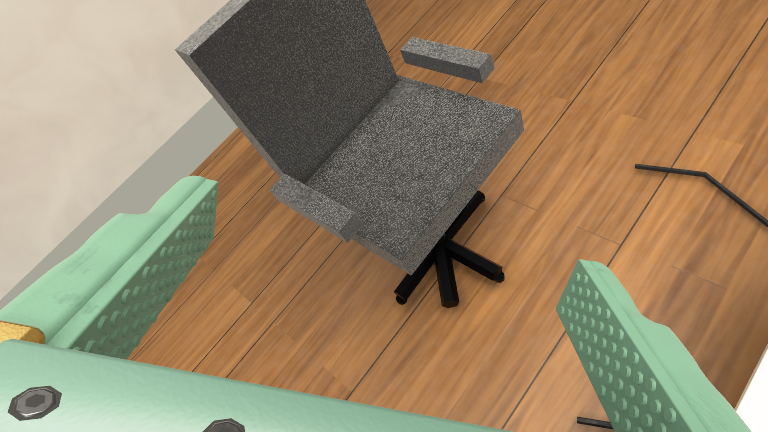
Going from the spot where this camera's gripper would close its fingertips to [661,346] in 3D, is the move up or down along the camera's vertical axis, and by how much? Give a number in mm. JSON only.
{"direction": "down", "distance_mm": 21}

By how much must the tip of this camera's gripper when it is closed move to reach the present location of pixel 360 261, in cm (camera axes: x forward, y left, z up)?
(174.0, 9.4, -16.5)

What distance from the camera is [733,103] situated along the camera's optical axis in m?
1.716

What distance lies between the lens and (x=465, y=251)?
1660 mm

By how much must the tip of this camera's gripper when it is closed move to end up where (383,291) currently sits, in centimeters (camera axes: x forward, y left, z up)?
(162.8, 0.6, -26.4)

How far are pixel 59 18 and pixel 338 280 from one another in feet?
5.979

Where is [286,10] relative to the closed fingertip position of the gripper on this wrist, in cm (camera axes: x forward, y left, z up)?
(101.8, 23.6, 50.0)

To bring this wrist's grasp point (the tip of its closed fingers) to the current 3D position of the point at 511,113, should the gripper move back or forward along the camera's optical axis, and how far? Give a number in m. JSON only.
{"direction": "forward", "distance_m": 1.148}

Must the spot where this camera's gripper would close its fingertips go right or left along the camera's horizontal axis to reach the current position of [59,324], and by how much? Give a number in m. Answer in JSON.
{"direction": "left", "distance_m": 0.057}

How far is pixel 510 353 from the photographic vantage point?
149.8cm

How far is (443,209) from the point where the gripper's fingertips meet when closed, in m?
1.066

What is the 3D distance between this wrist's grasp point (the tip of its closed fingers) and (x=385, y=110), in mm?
1374

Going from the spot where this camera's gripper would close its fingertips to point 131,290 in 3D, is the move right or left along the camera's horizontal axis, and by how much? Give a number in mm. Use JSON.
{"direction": "left", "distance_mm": 54}

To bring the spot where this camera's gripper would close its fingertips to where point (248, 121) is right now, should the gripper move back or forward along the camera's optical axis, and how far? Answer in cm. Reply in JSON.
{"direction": "forward", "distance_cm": 106.0}

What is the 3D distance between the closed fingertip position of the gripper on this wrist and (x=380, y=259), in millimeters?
1720

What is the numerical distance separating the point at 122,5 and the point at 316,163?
175.6 cm

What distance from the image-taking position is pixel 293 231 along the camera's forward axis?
2106mm

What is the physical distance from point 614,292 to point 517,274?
1558mm

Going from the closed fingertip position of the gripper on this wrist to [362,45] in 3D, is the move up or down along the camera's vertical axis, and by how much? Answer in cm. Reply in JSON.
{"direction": "up", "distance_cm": 49.0}

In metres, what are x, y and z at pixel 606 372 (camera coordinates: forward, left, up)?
(0.125, -0.057, -0.040)
